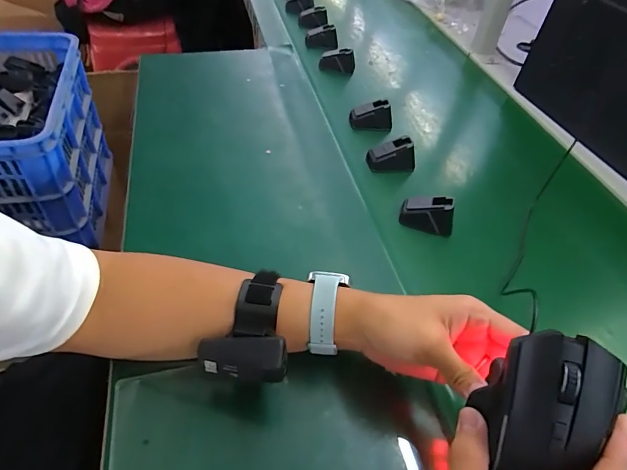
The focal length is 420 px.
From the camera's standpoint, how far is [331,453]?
0.345 metres

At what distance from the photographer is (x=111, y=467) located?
0.327 metres

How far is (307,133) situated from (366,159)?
107 mm

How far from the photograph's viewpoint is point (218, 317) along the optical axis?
1.172ft

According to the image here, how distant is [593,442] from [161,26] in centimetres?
165.9

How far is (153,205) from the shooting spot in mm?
520

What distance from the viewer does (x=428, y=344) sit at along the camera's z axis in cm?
30.1

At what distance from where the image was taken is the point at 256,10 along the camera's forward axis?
3.430ft

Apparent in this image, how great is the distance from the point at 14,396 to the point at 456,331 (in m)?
0.447

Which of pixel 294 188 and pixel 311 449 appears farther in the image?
pixel 294 188

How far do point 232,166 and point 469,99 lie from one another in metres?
0.574

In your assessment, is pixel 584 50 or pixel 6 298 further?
pixel 584 50

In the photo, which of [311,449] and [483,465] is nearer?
[483,465]

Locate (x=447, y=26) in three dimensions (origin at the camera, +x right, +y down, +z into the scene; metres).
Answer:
(0.332, -0.517, 1.038)

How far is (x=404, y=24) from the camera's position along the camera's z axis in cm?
117.6

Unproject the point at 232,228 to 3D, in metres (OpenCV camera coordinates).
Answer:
(-0.098, -0.008, 0.508)

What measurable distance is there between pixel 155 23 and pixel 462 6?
3.374ft

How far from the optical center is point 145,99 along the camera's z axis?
28.11 inches

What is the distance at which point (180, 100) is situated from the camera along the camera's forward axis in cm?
73.0

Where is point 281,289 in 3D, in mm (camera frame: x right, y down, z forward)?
(-28, 47, 367)

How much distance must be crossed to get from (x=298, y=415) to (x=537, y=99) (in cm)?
74.2

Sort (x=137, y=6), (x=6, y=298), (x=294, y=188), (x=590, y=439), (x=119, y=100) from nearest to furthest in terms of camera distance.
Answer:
1. (x=590, y=439)
2. (x=6, y=298)
3. (x=294, y=188)
4. (x=119, y=100)
5. (x=137, y=6)

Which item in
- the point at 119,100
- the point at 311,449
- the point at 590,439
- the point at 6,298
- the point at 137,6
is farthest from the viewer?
the point at 137,6
